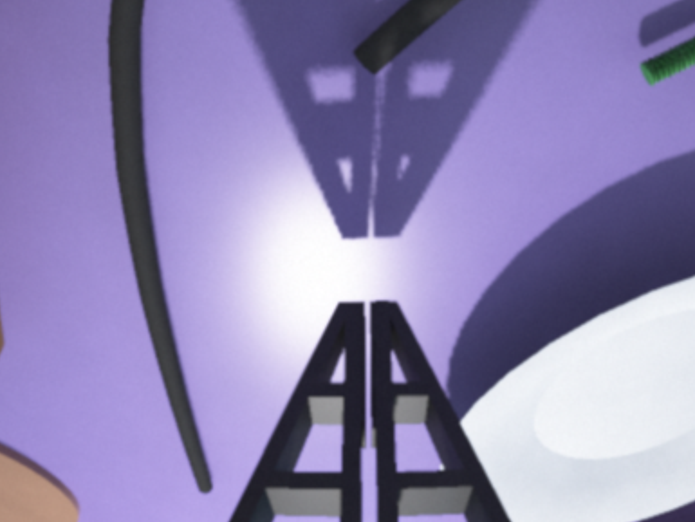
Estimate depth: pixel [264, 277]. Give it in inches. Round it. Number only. 5
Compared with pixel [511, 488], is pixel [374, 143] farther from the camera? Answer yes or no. no
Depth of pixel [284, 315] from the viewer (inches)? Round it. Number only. 5
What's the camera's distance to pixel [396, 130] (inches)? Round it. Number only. 4
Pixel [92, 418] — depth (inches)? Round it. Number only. 7
